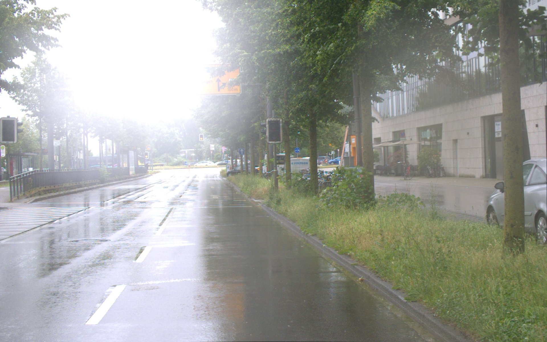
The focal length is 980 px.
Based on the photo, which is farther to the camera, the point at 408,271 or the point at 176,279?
the point at 176,279

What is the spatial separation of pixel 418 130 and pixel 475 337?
71.3 m

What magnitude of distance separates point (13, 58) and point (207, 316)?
26.2 m

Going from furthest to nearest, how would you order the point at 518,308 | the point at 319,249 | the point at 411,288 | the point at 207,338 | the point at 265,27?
1. the point at 207,338
2. the point at 265,27
3. the point at 319,249
4. the point at 411,288
5. the point at 518,308

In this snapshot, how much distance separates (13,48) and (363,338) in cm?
2351

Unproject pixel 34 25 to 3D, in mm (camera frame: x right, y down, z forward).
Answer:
(-6793, -4046, 27994)

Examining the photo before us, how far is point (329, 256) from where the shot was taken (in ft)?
57.0

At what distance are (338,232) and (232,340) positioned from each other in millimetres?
38779

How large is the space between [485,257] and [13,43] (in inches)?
799

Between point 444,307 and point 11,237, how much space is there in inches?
556

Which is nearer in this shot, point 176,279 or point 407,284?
point 407,284

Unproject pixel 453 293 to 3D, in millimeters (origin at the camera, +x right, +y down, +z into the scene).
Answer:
(1723, 1186, 9252)

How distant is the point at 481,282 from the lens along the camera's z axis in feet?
30.0

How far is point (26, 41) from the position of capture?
94.1 ft

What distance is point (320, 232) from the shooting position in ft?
61.9

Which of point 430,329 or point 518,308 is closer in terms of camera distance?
point 518,308

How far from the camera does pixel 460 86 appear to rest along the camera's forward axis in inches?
781

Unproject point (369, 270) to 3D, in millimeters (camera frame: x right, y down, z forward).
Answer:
(1313, 1371, 13166)

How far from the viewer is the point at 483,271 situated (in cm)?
984

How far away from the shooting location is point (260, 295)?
182 feet

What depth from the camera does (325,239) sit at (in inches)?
709

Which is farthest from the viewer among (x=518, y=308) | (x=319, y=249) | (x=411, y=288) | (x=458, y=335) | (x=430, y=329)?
(x=319, y=249)

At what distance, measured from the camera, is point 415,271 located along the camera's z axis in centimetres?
1109
